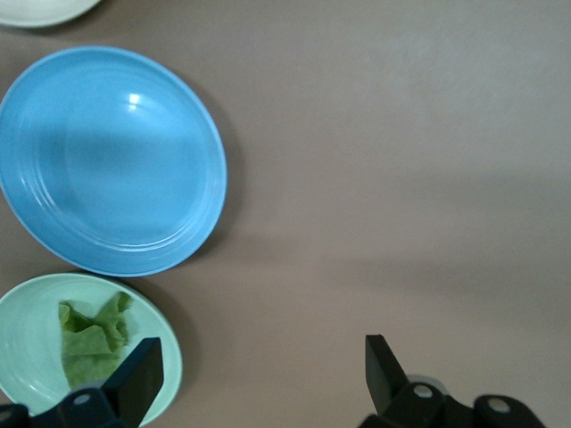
**Question:** Suppose the picture is shown in a mirror. Does the green plate @ (x=32, y=378) then appear on the right?
**Answer:** Yes

**Question:** If this image were projected onto a see-through screen, is the green plate @ (x=32, y=378) on the left or right for viewers on the projector's side?
**Answer:** Left

